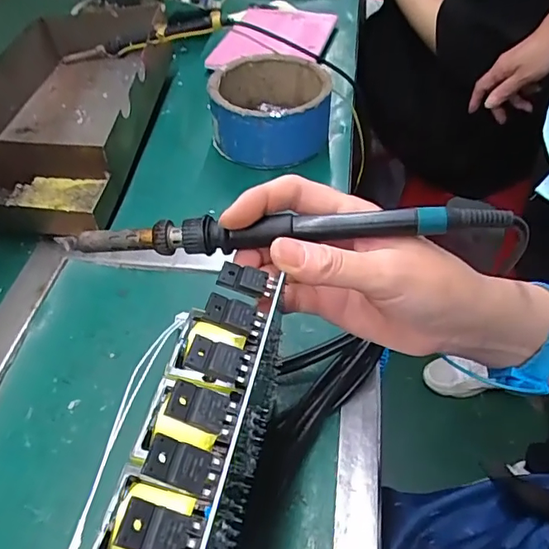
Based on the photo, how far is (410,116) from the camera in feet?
3.296

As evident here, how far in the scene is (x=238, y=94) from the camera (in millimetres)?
546

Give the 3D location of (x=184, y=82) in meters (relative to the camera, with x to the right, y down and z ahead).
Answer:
(-0.115, -0.247, 0.649)

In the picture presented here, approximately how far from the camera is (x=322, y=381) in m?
0.342

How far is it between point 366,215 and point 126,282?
0.782 feet

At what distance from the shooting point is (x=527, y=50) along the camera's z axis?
0.656 metres

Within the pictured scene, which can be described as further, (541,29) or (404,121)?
(404,121)

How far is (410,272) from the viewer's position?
0.241m

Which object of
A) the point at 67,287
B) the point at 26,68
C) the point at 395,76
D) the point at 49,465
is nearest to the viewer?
the point at 49,465

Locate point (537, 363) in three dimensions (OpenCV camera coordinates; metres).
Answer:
(0.156, 0.053, 0.299)

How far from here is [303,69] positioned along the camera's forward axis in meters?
0.543

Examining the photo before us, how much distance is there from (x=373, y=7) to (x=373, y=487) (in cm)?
116.7

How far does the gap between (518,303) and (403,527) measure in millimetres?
245

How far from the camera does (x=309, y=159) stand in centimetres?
52.8

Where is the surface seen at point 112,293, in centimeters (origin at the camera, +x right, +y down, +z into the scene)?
(-13.3, 1.5, 41.6)

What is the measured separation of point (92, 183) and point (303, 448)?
29.7 cm

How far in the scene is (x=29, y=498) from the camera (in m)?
0.308

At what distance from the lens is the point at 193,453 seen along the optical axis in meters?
0.185

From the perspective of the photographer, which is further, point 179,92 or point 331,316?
point 179,92

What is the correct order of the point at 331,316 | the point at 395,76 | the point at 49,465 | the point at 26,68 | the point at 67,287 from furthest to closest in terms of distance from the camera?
1. the point at 395,76
2. the point at 26,68
3. the point at 67,287
4. the point at 49,465
5. the point at 331,316

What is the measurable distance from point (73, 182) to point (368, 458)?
0.341m

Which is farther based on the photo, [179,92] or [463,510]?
[179,92]

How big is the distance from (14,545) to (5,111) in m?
0.458
